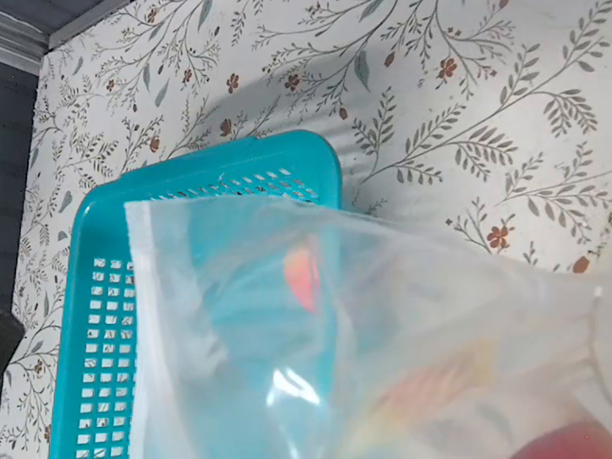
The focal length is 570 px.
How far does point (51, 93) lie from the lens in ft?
2.448

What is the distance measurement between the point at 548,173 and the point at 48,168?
609mm

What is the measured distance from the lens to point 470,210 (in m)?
0.360

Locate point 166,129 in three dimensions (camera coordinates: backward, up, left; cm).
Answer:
(-57.3, 9.6, 14.4)

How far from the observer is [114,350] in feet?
1.485

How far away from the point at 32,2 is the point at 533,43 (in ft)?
2.200

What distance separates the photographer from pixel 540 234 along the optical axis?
0.332m

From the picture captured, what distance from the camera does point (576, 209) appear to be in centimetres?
32.2

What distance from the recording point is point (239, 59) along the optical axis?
0.518 metres

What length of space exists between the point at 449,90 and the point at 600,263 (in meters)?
0.140

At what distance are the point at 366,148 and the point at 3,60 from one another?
0.631 metres

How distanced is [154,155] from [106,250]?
0.492 feet

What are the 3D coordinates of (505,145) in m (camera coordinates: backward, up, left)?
(-0.351, 0.048, -0.121)

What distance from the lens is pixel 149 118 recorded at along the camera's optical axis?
0.594 m

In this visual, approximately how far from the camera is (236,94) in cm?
51.3

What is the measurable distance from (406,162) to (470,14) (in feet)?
0.330

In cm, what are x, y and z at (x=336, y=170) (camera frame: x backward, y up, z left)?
(-29.8, 2.9, -1.5)

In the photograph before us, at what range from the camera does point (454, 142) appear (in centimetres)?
37.3
